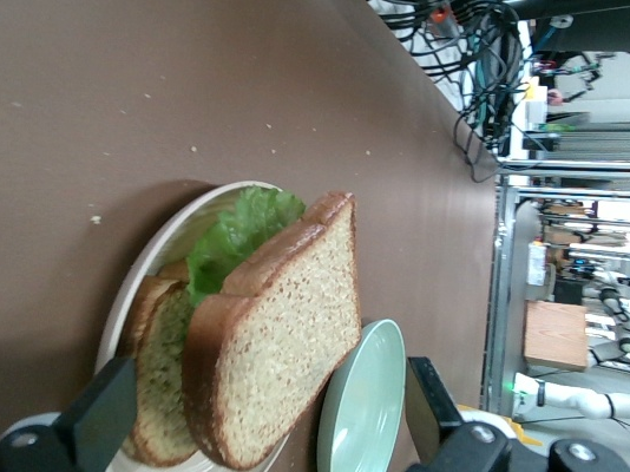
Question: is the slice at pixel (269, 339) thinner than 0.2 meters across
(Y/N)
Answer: Y

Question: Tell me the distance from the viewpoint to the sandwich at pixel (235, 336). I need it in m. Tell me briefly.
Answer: 0.191 meters from the camera.

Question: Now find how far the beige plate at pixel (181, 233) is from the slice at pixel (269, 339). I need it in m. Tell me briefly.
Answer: About 0.073 meters.

